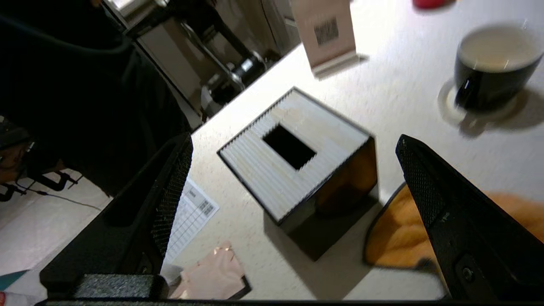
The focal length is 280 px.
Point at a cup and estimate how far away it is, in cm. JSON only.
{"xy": [493, 68], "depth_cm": 34.3}
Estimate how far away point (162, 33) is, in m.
1.572
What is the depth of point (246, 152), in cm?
32.3
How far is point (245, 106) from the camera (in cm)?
60.0
